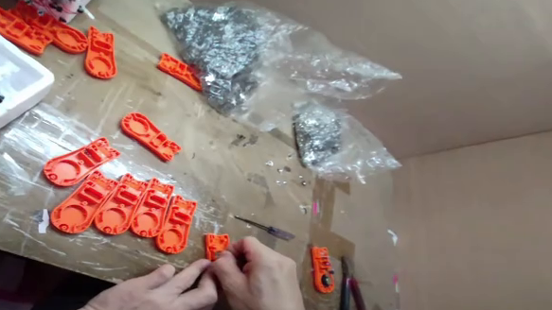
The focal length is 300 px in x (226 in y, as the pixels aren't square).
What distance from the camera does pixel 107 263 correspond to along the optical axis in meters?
0.251

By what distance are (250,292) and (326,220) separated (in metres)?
0.343

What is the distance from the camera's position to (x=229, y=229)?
0.410 m

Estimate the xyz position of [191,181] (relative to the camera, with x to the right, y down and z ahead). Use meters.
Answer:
(-0.102, 0.044, 0.388)

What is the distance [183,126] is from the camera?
41.6 centimetres

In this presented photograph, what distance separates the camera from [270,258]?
1.055 ft

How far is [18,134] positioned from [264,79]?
16.27 inches

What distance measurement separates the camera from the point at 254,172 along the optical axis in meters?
0.502

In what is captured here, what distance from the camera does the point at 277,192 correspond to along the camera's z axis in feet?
1.751

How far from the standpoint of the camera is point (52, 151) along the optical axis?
24.9 centimetres

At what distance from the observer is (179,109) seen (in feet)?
1.384

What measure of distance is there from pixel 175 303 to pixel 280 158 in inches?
14.56

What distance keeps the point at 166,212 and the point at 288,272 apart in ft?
0.493

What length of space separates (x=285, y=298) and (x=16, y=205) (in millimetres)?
283

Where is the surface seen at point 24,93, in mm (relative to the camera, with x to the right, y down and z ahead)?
(-206, -78, 212)

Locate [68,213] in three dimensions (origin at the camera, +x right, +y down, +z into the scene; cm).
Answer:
(-18.5, 7.1, 23.3)

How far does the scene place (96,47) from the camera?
33.8cm
